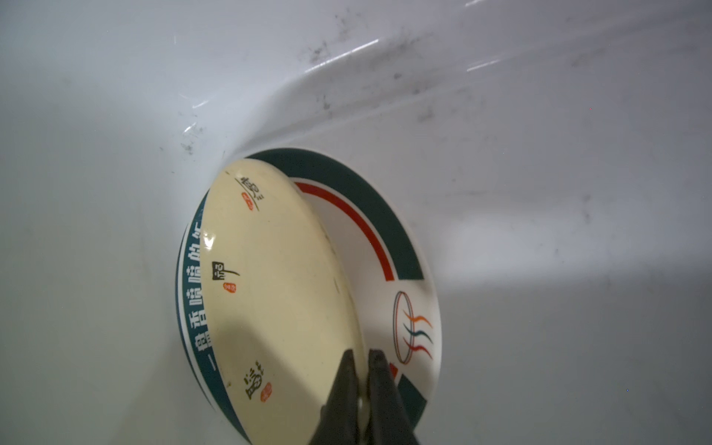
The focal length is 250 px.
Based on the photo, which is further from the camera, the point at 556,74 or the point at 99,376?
the point at 99,376

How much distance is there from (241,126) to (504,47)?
6.49 inches

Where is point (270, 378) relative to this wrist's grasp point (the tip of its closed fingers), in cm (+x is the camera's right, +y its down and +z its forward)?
(-5.0, 3.4, 4.8)

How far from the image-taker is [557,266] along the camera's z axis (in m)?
0.119

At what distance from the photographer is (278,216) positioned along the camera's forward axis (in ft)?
0.390

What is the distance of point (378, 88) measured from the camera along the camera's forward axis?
14.3cm

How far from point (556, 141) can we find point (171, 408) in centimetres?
28.6

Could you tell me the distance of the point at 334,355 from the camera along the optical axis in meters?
0.110

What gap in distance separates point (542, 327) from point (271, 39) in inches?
7.70

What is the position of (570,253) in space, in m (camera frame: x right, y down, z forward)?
(0.099, 0.014, 0.117)

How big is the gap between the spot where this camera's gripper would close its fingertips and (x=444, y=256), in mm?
71

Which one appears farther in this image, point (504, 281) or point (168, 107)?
point (168, 107)

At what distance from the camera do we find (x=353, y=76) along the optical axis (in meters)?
0.145

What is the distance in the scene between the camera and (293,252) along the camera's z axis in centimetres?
11.9

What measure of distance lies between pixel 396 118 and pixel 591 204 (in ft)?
0.332

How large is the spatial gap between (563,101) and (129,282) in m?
0.269

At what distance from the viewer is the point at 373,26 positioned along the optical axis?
0.127m

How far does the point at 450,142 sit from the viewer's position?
0.434ft

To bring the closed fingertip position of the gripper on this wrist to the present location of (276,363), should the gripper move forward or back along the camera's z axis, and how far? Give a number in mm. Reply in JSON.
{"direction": "forward", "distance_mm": 45}

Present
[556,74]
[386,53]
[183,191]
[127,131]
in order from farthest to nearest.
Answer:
[183,191] > [127,131] > [386,53] > [556,74]

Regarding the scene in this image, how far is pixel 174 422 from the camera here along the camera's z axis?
179 mm

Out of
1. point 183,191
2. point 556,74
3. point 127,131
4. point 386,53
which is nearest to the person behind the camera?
point 556,74

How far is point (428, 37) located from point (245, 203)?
12.5 cm

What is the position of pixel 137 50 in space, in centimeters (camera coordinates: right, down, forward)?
(-11.7, -8.4, 13.1)

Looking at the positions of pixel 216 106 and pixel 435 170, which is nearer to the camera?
pixel 435 170

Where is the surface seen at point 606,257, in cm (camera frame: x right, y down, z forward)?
(11.2, 1.6, 11.2)

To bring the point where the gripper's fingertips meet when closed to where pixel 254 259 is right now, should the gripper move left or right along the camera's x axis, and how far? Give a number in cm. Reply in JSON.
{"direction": "left", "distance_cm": 5.7}
